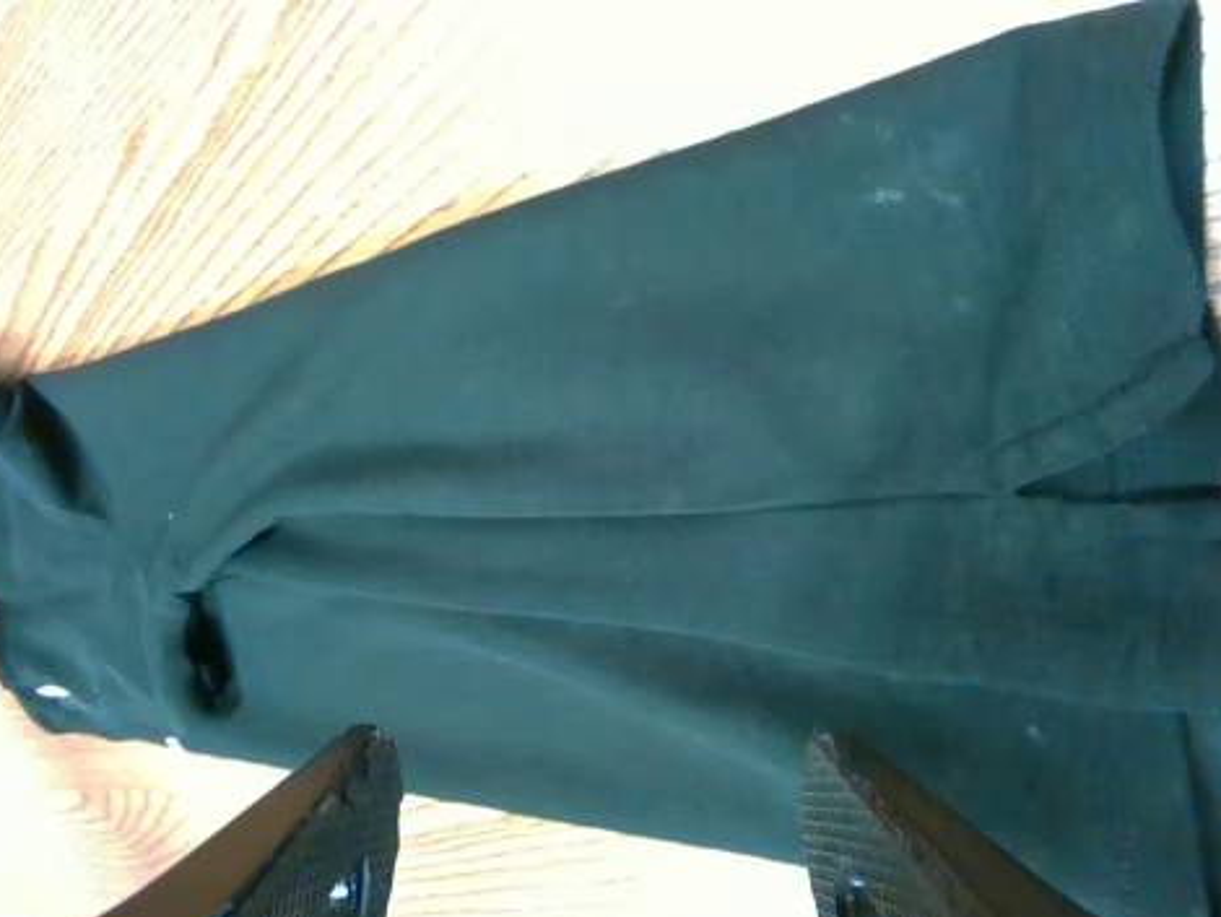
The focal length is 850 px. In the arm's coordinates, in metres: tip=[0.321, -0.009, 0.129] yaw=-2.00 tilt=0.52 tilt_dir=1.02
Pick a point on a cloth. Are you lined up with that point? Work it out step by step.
Cloth: at (718, 466)
Spot straight below the gripper: (881, 431)
Error right in the image ~ -0.042 m
Error up in the image ~ -0.017 m
Image right, in the arm's axes = (cos(yaw), sin(yaw)) = (cos(-2.00), sin(-2.00)) = (-0.416, -0.909)
Image up, in the arm's axes = (-sin(yaw), cos(yaw)) = (0.909, -0.416)
Move = error right * image right + error up * image up = -0.042 * (-0.416, -0.909) + (-0.017) * (0.909, -0.416) = (0.002, 0.045) m
Target = tip + move = (0.321, -0.009) + (0.002, 0.045) = (0.323, 0.036) m
Length of the move = sqrt(0.002**2 + 0.045**2) = 0.045 m
Lined up (within 0.02 m)? 0.045 >= 0.02, so no
